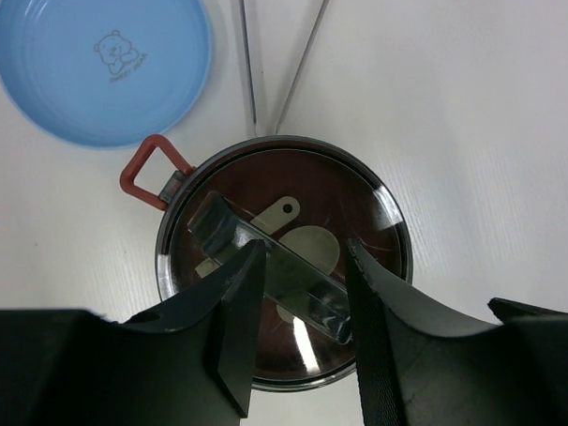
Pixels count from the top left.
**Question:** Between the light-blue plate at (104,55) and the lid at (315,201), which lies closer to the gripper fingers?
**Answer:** the lid

